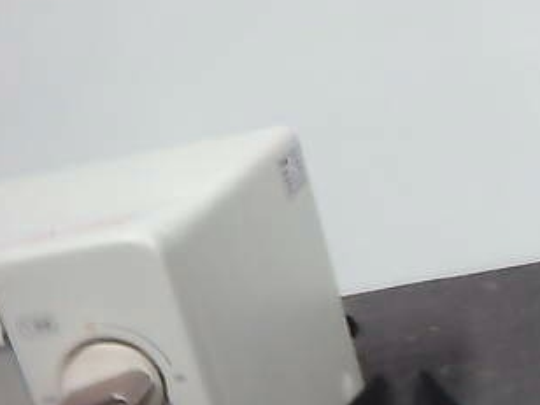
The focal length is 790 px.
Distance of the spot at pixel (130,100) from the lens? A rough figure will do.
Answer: 77 cm
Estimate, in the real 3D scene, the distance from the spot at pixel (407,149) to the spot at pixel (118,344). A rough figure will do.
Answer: 48 cm
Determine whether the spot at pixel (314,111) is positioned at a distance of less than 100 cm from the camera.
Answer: yes
